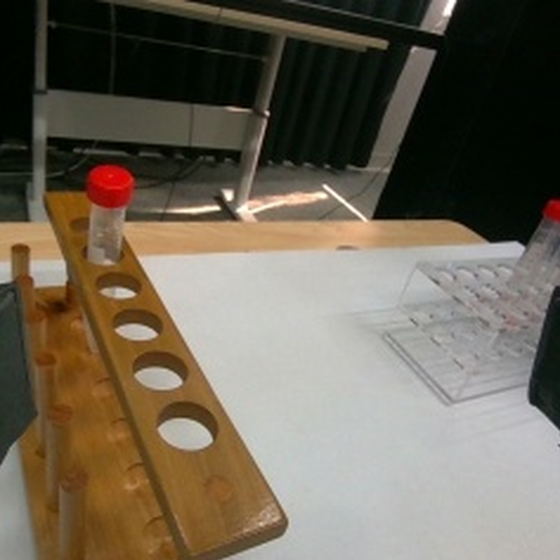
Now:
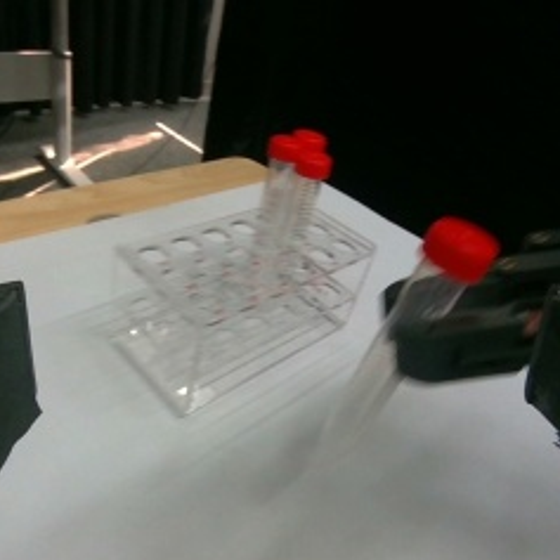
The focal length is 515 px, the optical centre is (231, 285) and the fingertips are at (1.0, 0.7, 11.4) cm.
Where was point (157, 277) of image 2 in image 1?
[456, 290]
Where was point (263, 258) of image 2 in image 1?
[525, 295]
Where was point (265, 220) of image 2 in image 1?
[524, 267]
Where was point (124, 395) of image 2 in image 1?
[400, 379]
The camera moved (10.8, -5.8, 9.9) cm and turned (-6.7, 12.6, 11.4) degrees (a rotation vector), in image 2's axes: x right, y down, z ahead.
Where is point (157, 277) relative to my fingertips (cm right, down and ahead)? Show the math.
Same point in image 1: (456, 290)
Lens distortion: small
Corrected for the turn = (456, 290) rotated by (6.7, -12.6, -11.4) degrees = (324, 200)
Parallax in x = 324 - 157 = 167 px
Pixels from centre = 324 - 231 = 93 px
Depth = (focal length * move right - pixels from centre * move ahead) / parallax = (515 * 10.8 - 93 * 9.9) / 167 = (5562 - 920.7) / 167 = 4641.3 / 167 = 27.8 cm
Right of the camera = (x - centre x) * depth / focal length = (157 - 231) * 27.8 / 515 = -4.0 cm
Down from the camera = (y - centre y) * depth / focal length = (277 - 285) * 27.8 / 515 = -0.4 cm
From the fingertips = (right, down, depth) - fingertips = (-4.0, -0.4, 27.8) - (1.0, 0.7, 11.4) = (-5.0, -1.1, 16.4) cm
Between the fingers? no
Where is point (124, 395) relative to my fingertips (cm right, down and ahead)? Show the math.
Same point in image 1: (400, 379)
Lens distortion: small
Corrected for the turn = (400, 379) rotated by (6.7, -12.6, -11.4) degrees = (289, 293)
Parallax in x = 289 - 124 = 165 px
Pixels from centre = 289 - 231 = 58 px
Depth = (focal length * move right - pixels from centre * move ahead) / parallax = (515 * 10.8 - 58 * 9.9) / 165 = (5562 - 574.2) / 165 = 4987.8 / 165 = 30.2 cm
Right of the camera = (x - centre x) * depth / focal length = (124 - 231) * 30.2 / 515 = -6.3 cm
Down from the camera = (y - centre y) * depth / focal length = (395 - 285) * 30.2 / 515 = 6.5 cm
From the fingertips = (right, down, depth) - fingertips = (-6.3, 6.5, 30.2) - (1.0, 0.7, 11.4) = (-7.3, 5.8, 18.8) cm
Between the fingers? no
